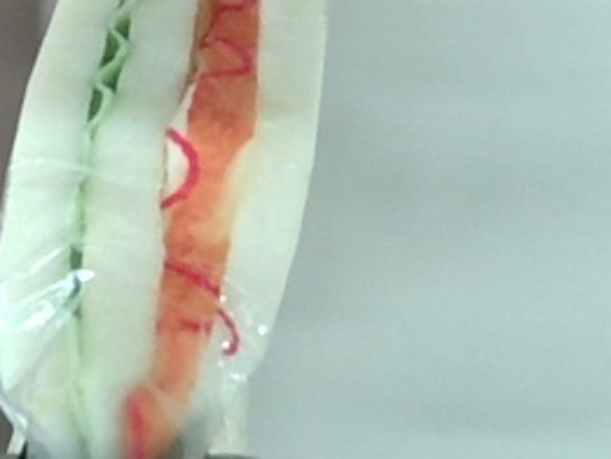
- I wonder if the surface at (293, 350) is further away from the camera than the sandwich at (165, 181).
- yep
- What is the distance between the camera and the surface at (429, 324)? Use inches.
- about 11.9 in
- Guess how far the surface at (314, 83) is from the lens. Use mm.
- about 150 mm
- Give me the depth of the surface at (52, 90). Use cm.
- about 14.3 cm
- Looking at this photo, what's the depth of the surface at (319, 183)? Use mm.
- about 279 mm
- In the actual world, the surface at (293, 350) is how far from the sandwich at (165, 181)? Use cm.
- about 17.0 cm
